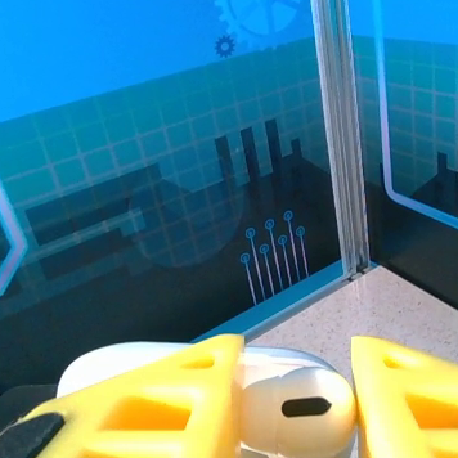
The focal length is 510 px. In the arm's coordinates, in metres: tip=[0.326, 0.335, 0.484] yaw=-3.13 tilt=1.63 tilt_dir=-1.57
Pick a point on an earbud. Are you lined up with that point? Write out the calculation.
Earbud: pixel (299, 413)
Spot straight below the gripper: (298, 360)
Error right in the image ≈ -0.001 m
Error up in the image ≈ -0.010 m
Image right, in the arm's axes = (cos(yaw), sin(yaw)) = (cos(-3.13), sin(-3.13)) = (-1.000, -0.012)
Image up, in the arm's axes = (-sin(yaw), cos(yaw)) = (0.012, -1.000)
Move = error right × image right + error up × image up = -0.001 × (-1.000, -0.012) + (-0.010) × (0.012, -1.000) = (0.001, 0.010) m
New position = tip + move = (0.326, 0.335) + (0.001, 0.010) = (0.327, 0.345) m
Distance to move = √(0.001² + 0.010²) = 0.010 m
Lined up (within 0.02 m)? 0.010 < 0.02, so yes
